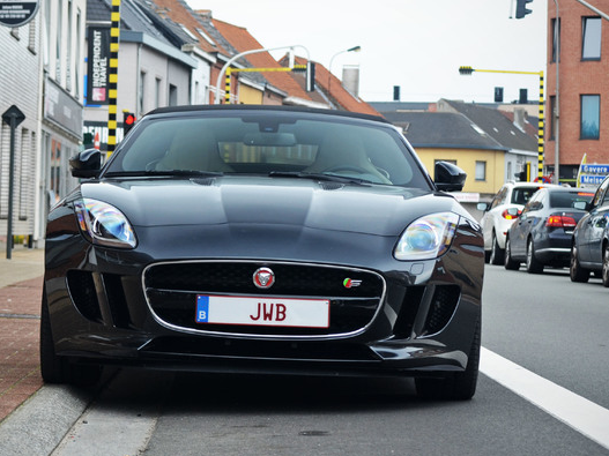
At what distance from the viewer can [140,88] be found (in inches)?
1997

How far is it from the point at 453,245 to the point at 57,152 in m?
28.9

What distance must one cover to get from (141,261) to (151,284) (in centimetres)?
11

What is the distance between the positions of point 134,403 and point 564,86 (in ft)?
189

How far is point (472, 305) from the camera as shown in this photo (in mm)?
5965

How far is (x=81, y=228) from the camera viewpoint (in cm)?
581

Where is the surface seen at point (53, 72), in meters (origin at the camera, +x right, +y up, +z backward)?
(-6.23, 3.87, -32.44)

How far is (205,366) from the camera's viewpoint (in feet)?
18.5

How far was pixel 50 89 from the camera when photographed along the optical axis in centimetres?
3129

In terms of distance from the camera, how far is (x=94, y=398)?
6136 millimetres

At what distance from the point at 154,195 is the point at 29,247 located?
24272mm

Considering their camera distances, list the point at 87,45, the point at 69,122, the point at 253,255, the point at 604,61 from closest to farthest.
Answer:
the point at 253,255 < the point at 69,122 < the point at 87,45 < the point at 604,61

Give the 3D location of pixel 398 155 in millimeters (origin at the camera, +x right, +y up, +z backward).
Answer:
(514, 400, -7211)

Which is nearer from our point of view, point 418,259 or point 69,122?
point 418,259

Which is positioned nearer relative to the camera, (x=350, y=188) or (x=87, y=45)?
(x=350, y=188)

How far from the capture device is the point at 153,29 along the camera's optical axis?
5480 cm

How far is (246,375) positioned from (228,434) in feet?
6.55

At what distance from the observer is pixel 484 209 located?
27.4 meters

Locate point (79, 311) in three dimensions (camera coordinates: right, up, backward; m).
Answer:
(-0.99, -0.36, -5.73)

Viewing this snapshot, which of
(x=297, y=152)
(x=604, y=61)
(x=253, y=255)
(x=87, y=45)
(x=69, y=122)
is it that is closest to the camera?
(x=253, y=255)

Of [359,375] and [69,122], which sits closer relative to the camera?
[359,375]

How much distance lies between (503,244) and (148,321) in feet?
72.3

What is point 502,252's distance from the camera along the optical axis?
90.3 ft
